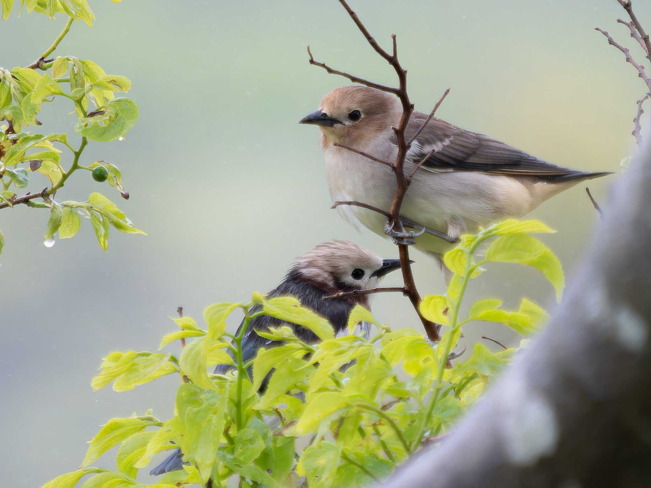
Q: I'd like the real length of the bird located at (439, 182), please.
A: Approx. 16.8 centimeters.
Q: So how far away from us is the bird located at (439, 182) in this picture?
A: Approx. 52.9 centimeters.
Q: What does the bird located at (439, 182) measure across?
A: Approx. 6.9 centimeters.
